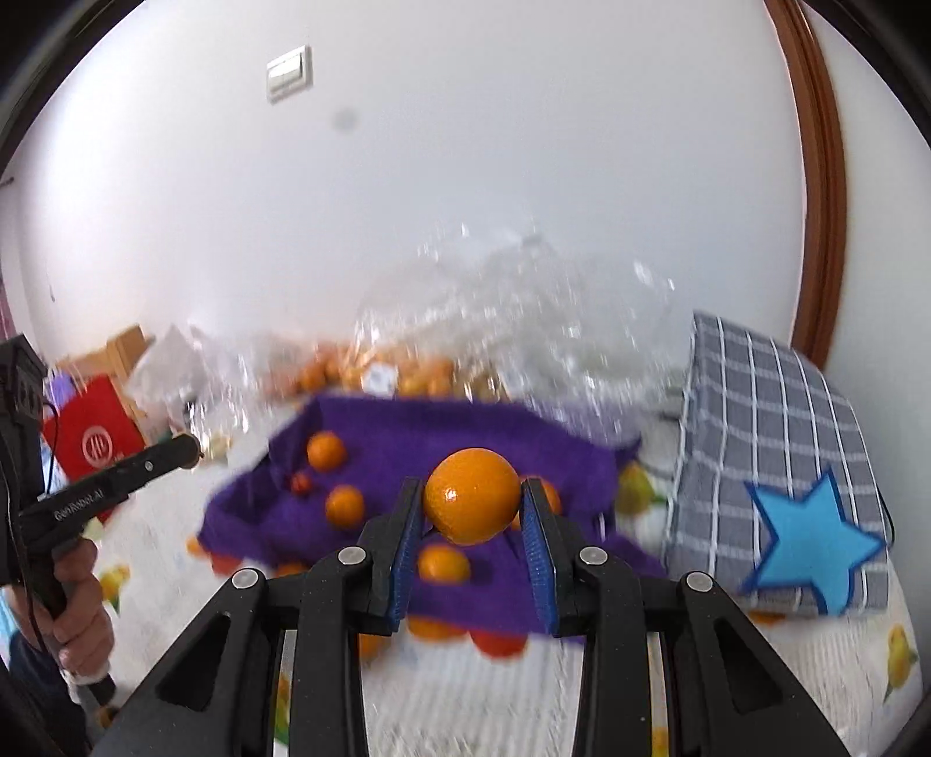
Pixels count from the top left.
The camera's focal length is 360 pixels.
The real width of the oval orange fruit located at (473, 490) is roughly 0.031 m.
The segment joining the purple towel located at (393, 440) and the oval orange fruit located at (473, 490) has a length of 0.283 m.
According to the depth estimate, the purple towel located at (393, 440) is 0.377 m from the camera.
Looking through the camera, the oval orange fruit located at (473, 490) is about 0.107 m away.
